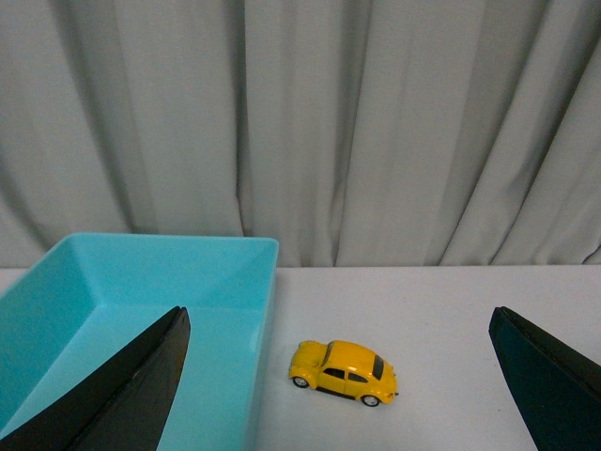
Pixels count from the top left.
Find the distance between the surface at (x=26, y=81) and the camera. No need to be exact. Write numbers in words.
thirty-nine centimetres

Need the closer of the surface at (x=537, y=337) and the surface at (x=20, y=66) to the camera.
the surface at (x=537, y=337)

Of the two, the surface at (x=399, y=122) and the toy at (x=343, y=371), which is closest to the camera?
the toy at (x=343, y=371)

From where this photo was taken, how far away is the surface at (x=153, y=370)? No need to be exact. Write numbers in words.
eight centimetres

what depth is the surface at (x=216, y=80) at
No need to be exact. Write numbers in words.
thirty-eight centimetres

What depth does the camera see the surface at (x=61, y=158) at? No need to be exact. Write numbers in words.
forty-three centimetres

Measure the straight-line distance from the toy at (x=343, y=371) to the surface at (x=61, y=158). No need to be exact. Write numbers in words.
thirty-nine centimetres

